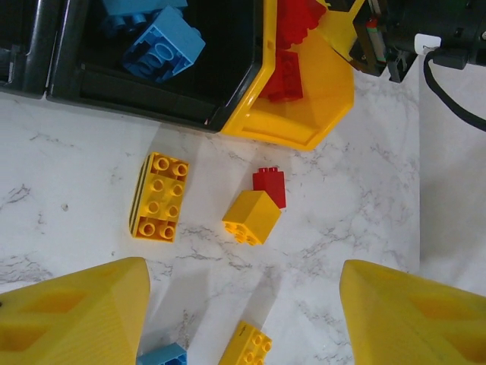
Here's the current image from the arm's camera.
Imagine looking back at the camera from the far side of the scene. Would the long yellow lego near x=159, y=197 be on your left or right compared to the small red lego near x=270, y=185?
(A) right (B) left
(A)
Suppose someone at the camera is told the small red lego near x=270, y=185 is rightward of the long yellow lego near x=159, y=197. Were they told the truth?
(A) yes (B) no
(A)
